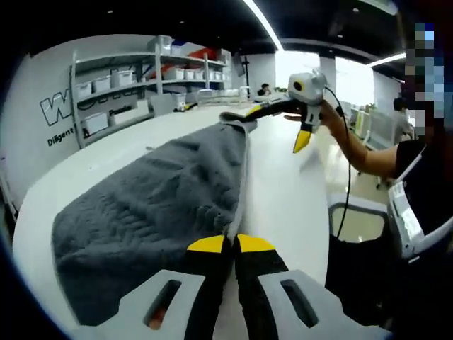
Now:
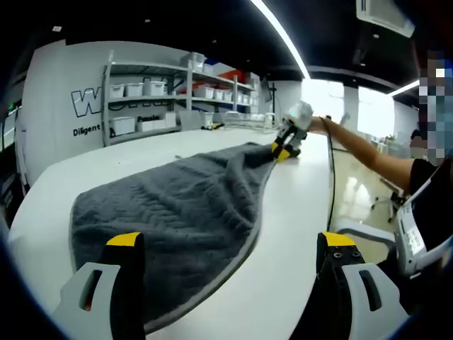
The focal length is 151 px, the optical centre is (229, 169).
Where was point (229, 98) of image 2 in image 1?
[201, 77]
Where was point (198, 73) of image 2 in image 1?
[166, 55]
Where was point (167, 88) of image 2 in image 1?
[136, 76]
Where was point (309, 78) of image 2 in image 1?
[283, 50]
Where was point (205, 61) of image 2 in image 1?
[173, 43]
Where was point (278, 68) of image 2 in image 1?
[250, 42]
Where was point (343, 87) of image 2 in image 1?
[319, 58]
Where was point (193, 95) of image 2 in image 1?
[163, 78]
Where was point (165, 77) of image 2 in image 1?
[133, 65]
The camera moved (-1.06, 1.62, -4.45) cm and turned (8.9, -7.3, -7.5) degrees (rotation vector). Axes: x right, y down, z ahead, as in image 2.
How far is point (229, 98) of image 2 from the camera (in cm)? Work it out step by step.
In image 1: (201, 77)
Lens distortion: too large to triangulate
Depth by eye ≈ 353.0 cm
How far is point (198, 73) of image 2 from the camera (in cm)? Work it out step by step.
In image 1: (166, 55)
Lens distortion: too large to triangulate
Depth by eye ≈ 251.1 cm
